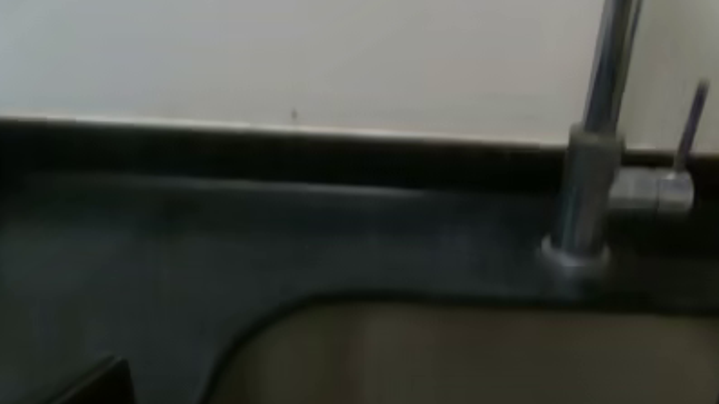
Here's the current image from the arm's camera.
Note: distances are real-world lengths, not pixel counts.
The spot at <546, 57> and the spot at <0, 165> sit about 464 millimetres from each other.
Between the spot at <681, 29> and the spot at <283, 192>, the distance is 348 millimetres.
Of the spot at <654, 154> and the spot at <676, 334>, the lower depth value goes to the spot at <676, 334>.
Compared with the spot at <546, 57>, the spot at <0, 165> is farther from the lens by 71 millimetres.
